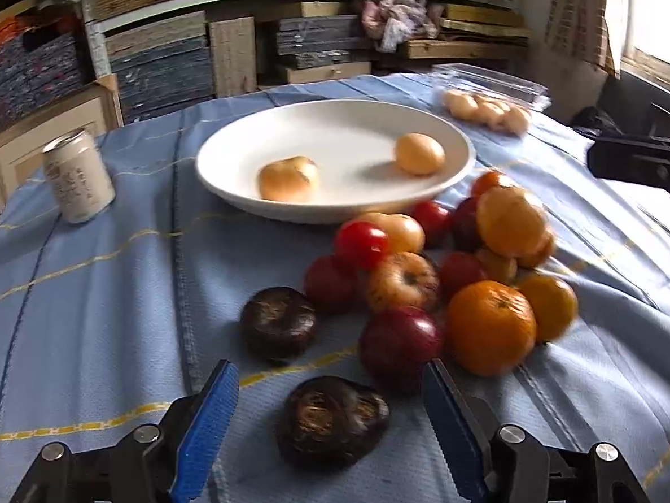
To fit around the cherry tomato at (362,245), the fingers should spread 0.027 m.
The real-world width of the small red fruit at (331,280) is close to 0.029 m.
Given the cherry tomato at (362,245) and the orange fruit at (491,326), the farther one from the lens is the cherry tomato.
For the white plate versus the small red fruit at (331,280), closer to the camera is the small red fruit.
